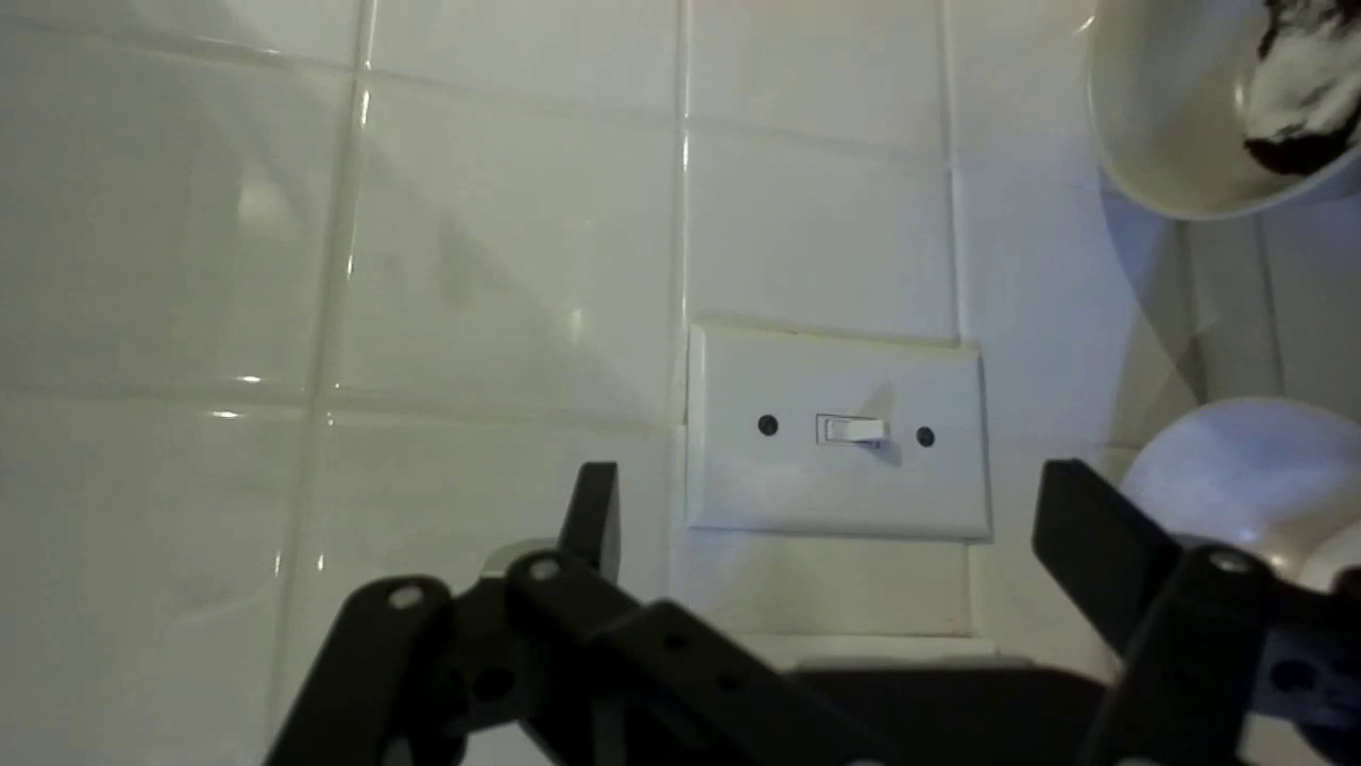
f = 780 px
Q1. Does the white rectangular wall plate measure less than 200 mm from side to side? Return a boolean.
A1. true

Q2. The white rectangular wall plate — depth? [mm]
A2. around 260 mm

Q3. Depth reading at the white toggle light switch? [mm]
A3. around 273 mm

Q4. Please report the distance between the lens and the white bowl. [mm]
A4. around 295 mm

Q5. Determine the distance from the white rectangular wall plate at (734, 483) to the white bowl at (1143, 160). [mm]
A5. around 199 mm

